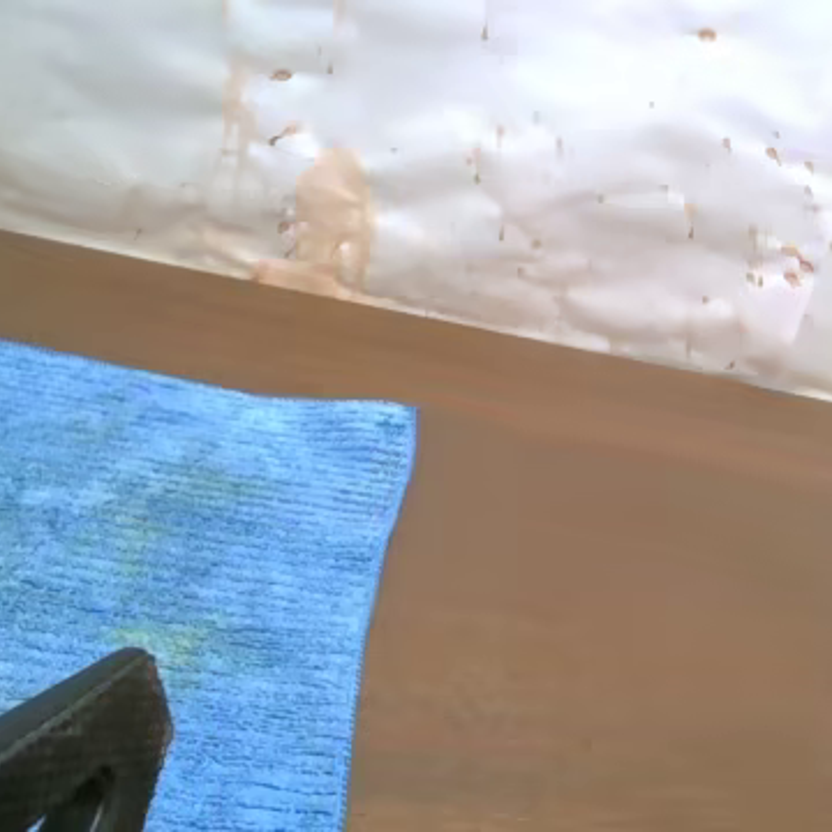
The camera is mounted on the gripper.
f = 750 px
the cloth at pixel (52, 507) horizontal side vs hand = Left.
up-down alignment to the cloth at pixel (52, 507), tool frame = 11.2 centimetres down.
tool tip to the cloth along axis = 19.9 centimetres.
